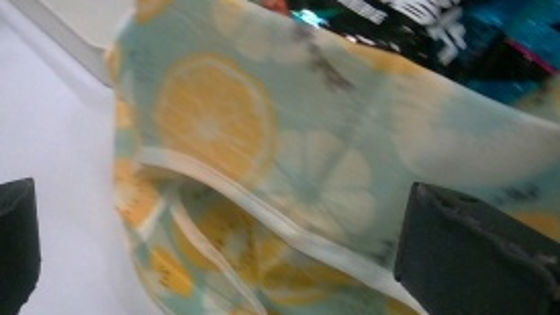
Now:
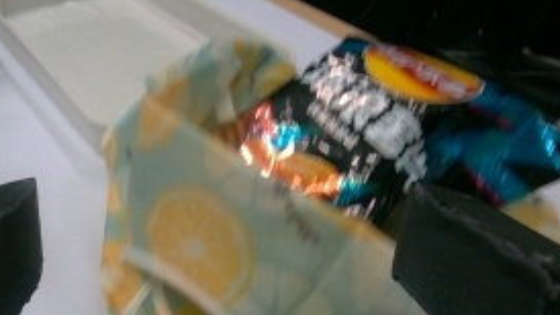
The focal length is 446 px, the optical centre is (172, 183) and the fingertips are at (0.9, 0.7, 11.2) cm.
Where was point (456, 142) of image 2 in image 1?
[499, 7]
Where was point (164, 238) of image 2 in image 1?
[176, 125]
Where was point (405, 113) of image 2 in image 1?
out of view
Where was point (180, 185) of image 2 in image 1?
[188, 55]
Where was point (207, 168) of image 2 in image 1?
[216, 26]
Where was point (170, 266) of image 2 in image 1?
[185, 156]
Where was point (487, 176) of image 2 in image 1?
[537, 45]
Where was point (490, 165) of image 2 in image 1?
[539, 32]
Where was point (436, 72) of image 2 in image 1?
out of view
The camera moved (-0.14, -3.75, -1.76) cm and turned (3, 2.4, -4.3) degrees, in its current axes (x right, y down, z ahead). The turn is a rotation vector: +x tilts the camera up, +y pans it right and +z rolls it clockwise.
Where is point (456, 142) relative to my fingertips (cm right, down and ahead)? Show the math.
Same point in image 1: (499, 7)
Lens distortion: small
Corrected for the turn = (499, 7) rotated by (-3, -2.4, 4.3) degrees = (477, 61)
Disparity in y = 61 − 142 = -81 px
Pixels from centre = 61 − 183 = -122 px
Depth = (focal length × move down − pixels from centre × move ahead) / disparity = (446 × (-3.75) − (-122) × (-1.76)) / (-81) = (-1672.5 − 214.72) / (-81) = -1887.22 / (-81) = 23.3 cm
Right of the camera = (x − centre x) × depth / focal length = (456 − 172) × 23.3 / 446 = 14.8 cm
Down from the camera = (y − centre y) × depth / focal length = (142 − 183) × 23.3 / 446 = -2.1 cm
From the fingertips = (right, down, depth) − fingertips = (14.8, -2.1, 23.3) − (0.9, 0.7, 11.2) = (13.9, -2.8, 12.1) cm
Between the fingers? no
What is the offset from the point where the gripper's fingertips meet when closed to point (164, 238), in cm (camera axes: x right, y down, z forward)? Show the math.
Same point in image 1: (176, 125)
Lens distortion: small
Corrected for the turn = (176, 125) rotated by (-3, -2.4, 4.3) degrees = (161, 148)
Disparity in y = 148 − 238 = -90 px
Pixels from centre = 148 − 183 = -35 px
Depth = (focal length × move down − pixels from centre × move ahead) / disparity = (446 × (-3.75) − (-35) × (-1.76)) / (-90) = (-1672.5 − 61.6) / (-90) = -1734.1 / (-90) = 19.3 cm
Right of the camera = (x − centre x) × depth / focal length = (164 − 172) × 19.3 / 446 = -0.3 cm
Down from the camera = (y − centre y) × depth / focal length = (238 − 183) × 19.3 / 446 = 2.4 cm
From the fingertips = (right, down, depth) − fingertips = (-0.3, 2.4, 19.3) − (0.9, 0.7, 11.2) = (-1.2, 1.7, 8.1) cm
Between the fingers? no
